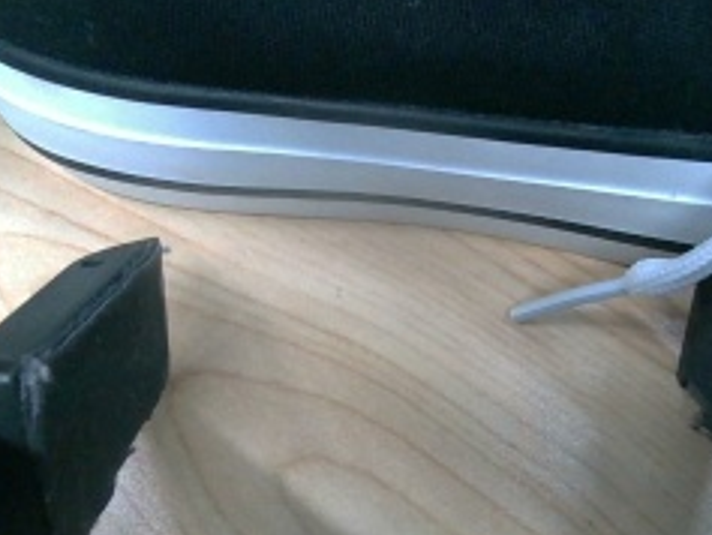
Pixel (x=130, y=530) is at a depth of 9.2 cm.
Pixel (x=121, y=485) is at a depth of 9.5 cm.
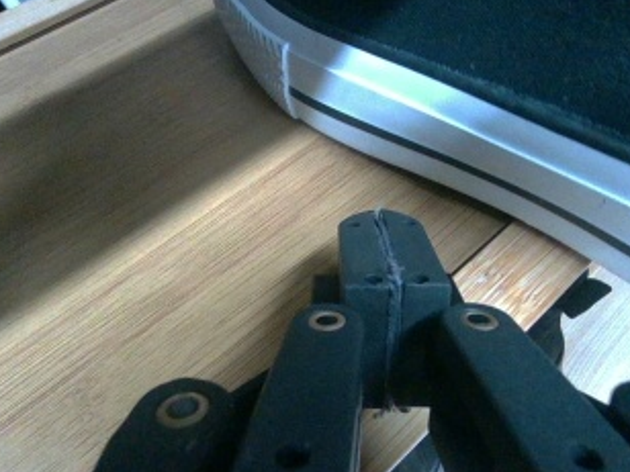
Pixel (x=41, y=376) is at a depth of 11.0 cm.
Pixel (x=248, y=139) is at a depth of 14.4 cm.
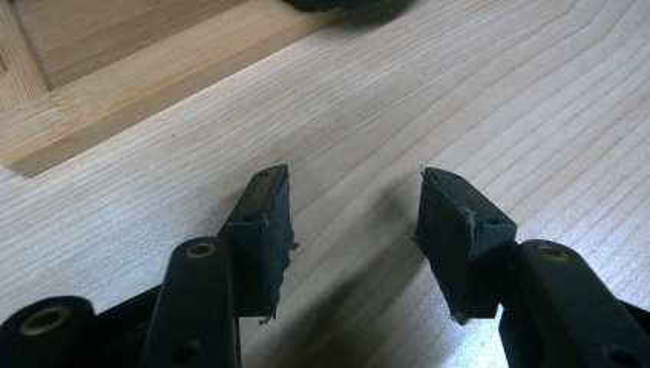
Pixel (x=618, y=209) is at a depth of 11.5 cm.
Pixel (x=508, y=253) is at a depth of 6.9 cm.
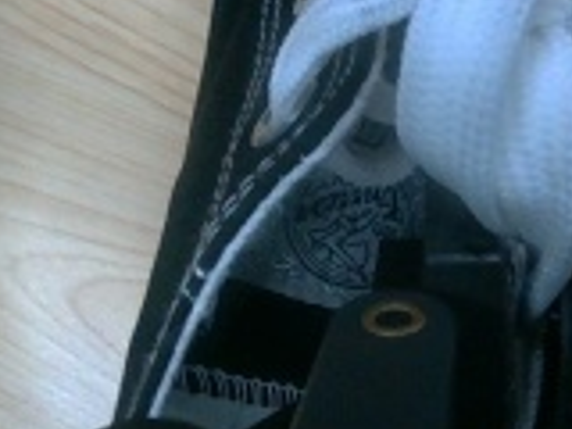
Pixel (x=94, y=112) is at a depth of 19.0 cm.
Pixel (x=462, y=291) is at a depth of 7.8 cm.
